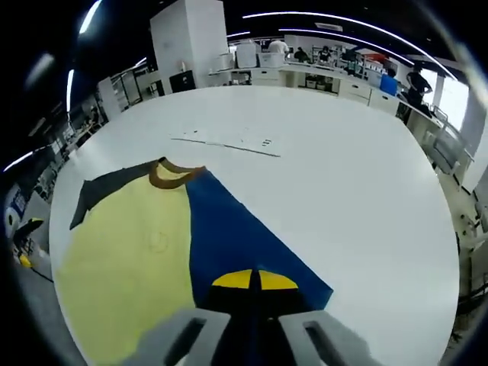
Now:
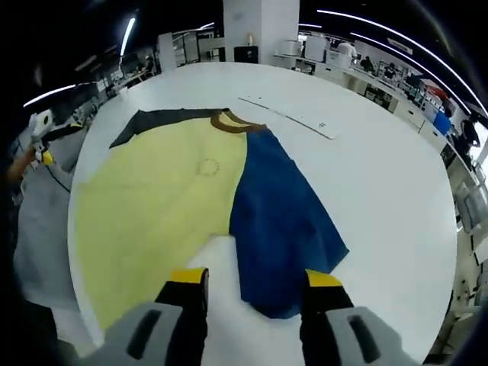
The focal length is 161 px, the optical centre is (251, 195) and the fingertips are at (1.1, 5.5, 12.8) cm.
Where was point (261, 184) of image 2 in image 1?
[212, 244]
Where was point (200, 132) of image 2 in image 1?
[141, 196]
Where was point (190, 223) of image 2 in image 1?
[159, 307]
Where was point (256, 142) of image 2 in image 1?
[198, 193]
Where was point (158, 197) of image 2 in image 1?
[123, 285]
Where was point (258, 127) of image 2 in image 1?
[198, 172]
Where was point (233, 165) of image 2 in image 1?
[180, 229]
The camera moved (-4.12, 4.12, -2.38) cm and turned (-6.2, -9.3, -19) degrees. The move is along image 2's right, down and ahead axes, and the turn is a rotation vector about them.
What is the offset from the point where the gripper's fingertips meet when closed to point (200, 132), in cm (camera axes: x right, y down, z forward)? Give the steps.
In image 1: (141, 196)
Lens distortion: too large to triangulate
Depth ≈ 28.8 cm
Right of the camera ≈ -10.1 cm
Down from the camera ≈ -12.5 cm
Offset = (right, down, depth) - fingertips = (-10.1, -12.5, 28.8) - (1.1, 5.5, 12.8) = (-11.2, -18.0, 16.0) cm
Between the fingers? no
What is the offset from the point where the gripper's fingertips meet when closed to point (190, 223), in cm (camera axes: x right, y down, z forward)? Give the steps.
In image 1: (159, 307)
Lens distortion: too large to triangulate
Depth ≈ 17.8 cm
Right of the camera ≈ -7.2 cm
Down from the camera ≈ 3.2 cm
Offset = (right, down, depth) - fingertips = (-7.2, 3.2, 17.8) - (1.1, 5.5, 12.8) = (-8.3, -2.3, 5.0) cm
Between the fingers? no
